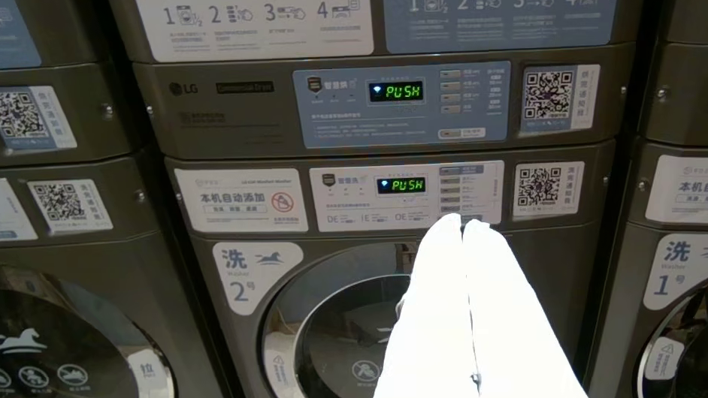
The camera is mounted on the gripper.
Question: I'm curious how wide the QR code sticker at [548, 88] is.
1. 13.9 centimeters
2. 6.4 centimeters
Answer: 2

Question: How do the QR label at [67, 197] and the display at [384, 91] compare, which is closer to the camera?
1. the display
2. the QR label
Answer: 1

